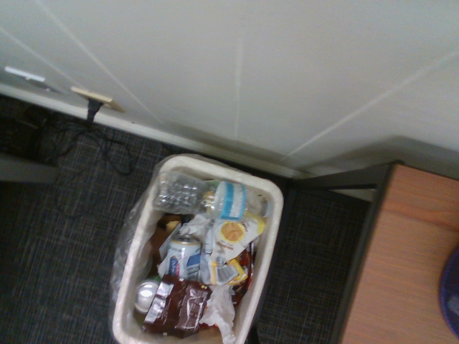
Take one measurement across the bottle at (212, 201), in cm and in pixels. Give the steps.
True size ≈ 6.4 cm
Endpoints: (210, 217), (215, 180)
Size in pixels = sqrt((215 - 210)^2 + (217 - 180)^2) = 37 px
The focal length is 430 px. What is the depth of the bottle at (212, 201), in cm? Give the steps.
Distance from the camera = focal length * true size / size in pixels = 430 * 6.4 / 37 = 74.4 cm
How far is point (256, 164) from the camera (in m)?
1.026
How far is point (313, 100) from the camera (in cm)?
35.0
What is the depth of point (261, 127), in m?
0.551
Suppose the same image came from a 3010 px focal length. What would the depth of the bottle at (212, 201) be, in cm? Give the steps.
Distance from the camera = focal length * true size / size in pixels = 3010 * 6.4 / 37 = 520.6 cm
